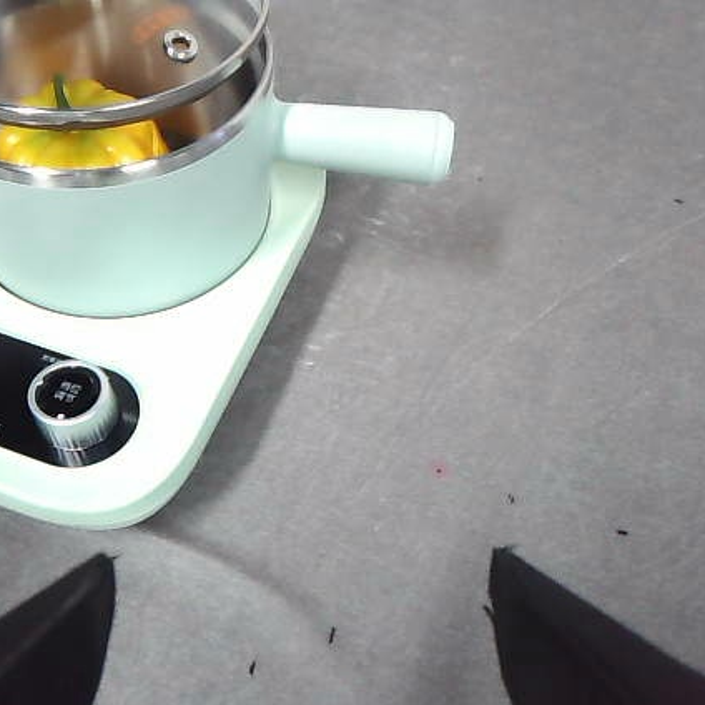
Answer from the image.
Query: Should the hand be moved left or right to match up with the pumpkin @ 82,140?
Result: Left
Query: Along the line the hand is pointing, how far ahead of the fingertips does the pumpkin @ 82,140 lie? No need to be exact.
Result: About 25 centimeters
